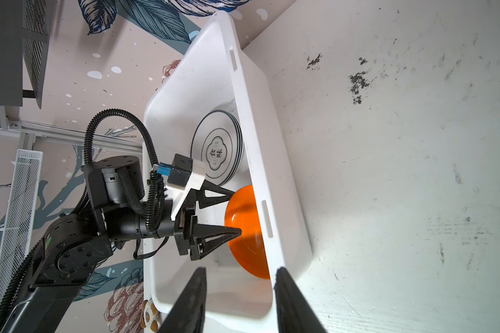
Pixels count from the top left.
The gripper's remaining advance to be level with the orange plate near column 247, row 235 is 219 mm.
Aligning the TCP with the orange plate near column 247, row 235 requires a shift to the right.
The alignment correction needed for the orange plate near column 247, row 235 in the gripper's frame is 17 mm right and 196 mm down.
